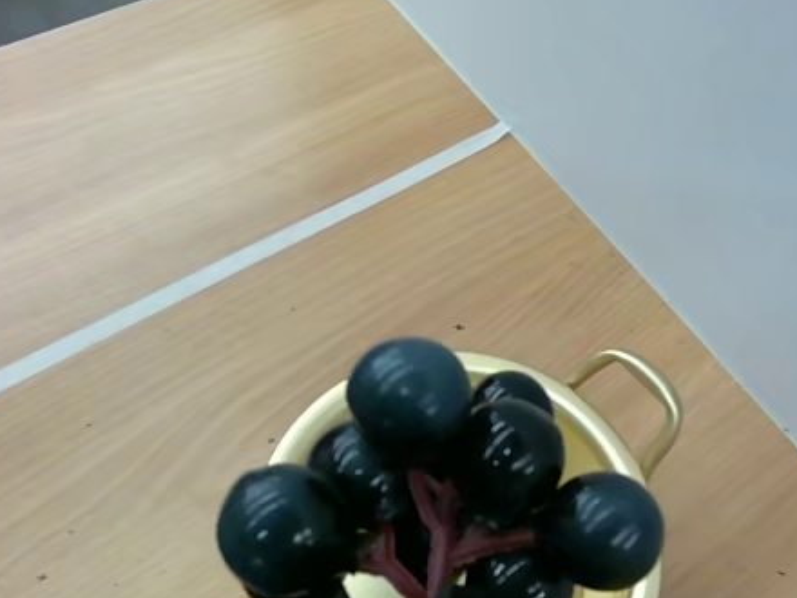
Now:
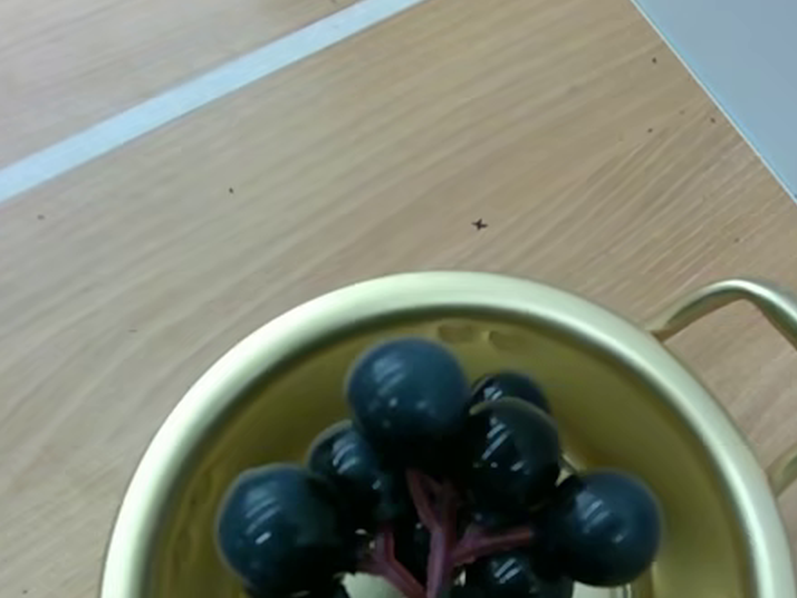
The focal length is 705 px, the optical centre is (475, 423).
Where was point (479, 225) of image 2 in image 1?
[458, 328]
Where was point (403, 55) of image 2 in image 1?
[404, 219]
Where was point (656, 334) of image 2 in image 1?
[570, 386]
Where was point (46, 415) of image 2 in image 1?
[174, 457]
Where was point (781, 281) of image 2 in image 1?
[661, 356]
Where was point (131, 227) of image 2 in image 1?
[227, 334]
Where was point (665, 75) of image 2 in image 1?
[580, 227]
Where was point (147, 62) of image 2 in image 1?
[235, 227]
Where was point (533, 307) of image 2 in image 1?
[495, 370]
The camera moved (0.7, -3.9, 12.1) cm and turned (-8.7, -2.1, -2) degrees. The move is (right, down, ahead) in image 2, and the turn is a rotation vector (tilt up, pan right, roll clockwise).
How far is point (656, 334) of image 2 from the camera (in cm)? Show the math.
Match in image 1: (570, 386)
Lens distortion: small
Without the rotation = (570, 386) rotated by (8.7, 2.1, 2) degrees = (602, 280)
Disparity in x = 602 − 656 = -54 px
Pixels from centre = 602 − 475 = 127 px
Depth = (focal length × move right − pixels from centre × move ahead) ÷ disparity = (705 × 0.7 − 127 × 12.1) ÷ (-54) = (493.5 − 1536.7) ÷ (-54) = -1043.2 ÷ (-54) = 19.3 cm
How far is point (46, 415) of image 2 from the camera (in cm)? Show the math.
Match in image 1: (174, 457)
Lens distortion: small
Without the rotation = (174, 457) rotated by (8.7, 2.1, 2) degrees = (203, 340)
Disparity in x = 203 − 46 = 157 px
Pixels from centre = 203 − 475 = -272 px
Depth = (focal length × move right − pixels from centre × move ahead) ÷ disparity = (705 × 0.7 − (-272) × 12.1) ÷ 157 = (493.5 − (-3291.2)) ÷ 157 = 3784.7 ÷ 157 = 24.1 cm
